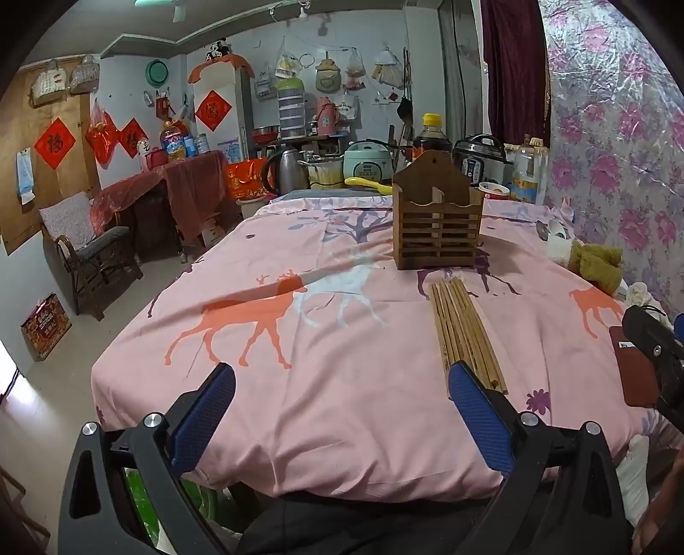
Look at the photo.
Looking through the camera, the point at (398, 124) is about 2164 mm away.
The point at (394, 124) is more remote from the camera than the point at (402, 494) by 2008 mm.
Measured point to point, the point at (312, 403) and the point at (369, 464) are 82 mm apart.
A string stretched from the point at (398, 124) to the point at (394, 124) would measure 38 mm.
